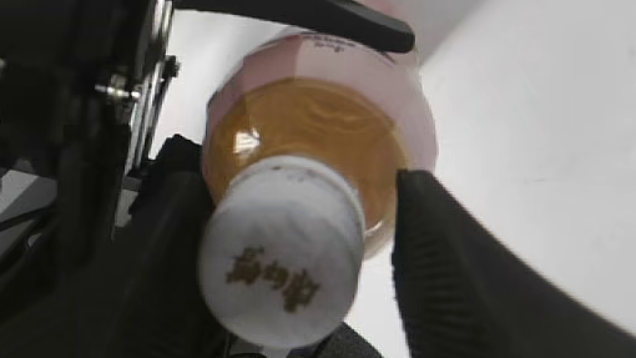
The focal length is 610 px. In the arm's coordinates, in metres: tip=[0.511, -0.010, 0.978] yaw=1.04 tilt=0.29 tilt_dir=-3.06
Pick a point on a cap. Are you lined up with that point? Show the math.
Cap: at (278, 255)
Going straight down, the gripper lands at: (301, 220)
Gap right in the picture ≈ 0.001 m
Gap up in the picture ≈ 0.005 m, after correcting for the viewing angle (in raw pixels, the point is below the landing spot)
Picture right, in the arm's axes = (cos(yaw), sin(yaw)) = (cos(1.04), sin(1.04)) = (0.506, 0.862)
Picture up, in the arm's axes = (-sin(yaw), cos(yaw)) = (-0.862, 0.506)
Move = gap right * picture right + gap up * picture up = 0.001 * (0.506, 0.862) + 0.005 * (-0.862, 0.506) = (-0.004, 0.003) m
New position = tip + move = (0.511, -0.010) + (-0.004, 0.003) = (0.507, -0.007) m
Length of the move = sqrt((-0.004)^2 + 0.003^2) = 0.005 m
Lined up (within 0.02 m)? 0.005 < 0.02, so yes
